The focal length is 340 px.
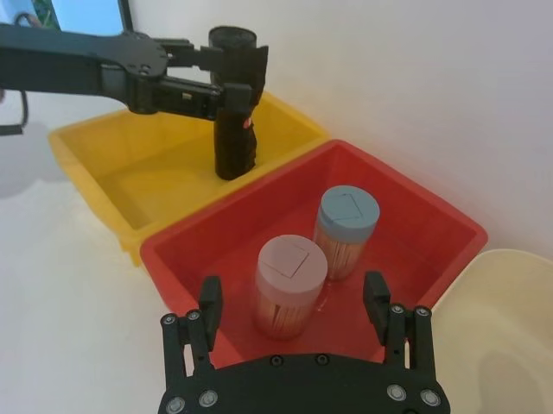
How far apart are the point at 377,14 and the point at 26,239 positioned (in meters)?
0.429

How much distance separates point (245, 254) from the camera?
1.138 feet

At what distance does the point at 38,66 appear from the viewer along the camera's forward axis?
0.688 ft

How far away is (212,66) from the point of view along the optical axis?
0.924 ft

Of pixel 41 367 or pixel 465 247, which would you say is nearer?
pixel 41 367

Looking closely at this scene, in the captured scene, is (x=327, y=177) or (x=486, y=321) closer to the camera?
(x=486, y=321)

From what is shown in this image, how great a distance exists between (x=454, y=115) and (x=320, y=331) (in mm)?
248

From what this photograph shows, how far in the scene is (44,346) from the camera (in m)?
0.275

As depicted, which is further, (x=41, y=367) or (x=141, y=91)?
(x=41, y=367)

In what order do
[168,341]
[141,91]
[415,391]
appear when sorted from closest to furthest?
[415,391] < [168,341] < [141,91]

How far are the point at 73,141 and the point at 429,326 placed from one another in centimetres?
38.5

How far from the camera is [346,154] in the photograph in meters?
0.380

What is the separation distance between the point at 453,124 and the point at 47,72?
1.144ft

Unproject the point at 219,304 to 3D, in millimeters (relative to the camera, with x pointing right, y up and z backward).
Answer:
(-27, -45, -157)

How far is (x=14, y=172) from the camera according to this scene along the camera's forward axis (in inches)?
15.97

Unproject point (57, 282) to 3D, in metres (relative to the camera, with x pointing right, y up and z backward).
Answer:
(-0.206, -0.071, -0.314)

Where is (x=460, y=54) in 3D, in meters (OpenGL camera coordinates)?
(0.167, 0.140, -0.308)

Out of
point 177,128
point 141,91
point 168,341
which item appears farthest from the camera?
point 177,128

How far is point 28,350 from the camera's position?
0.272 meters

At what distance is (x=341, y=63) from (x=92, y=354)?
15.45 inches

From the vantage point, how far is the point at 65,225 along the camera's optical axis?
35.8cm

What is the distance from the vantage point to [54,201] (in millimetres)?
379

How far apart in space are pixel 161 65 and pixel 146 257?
14.1cm
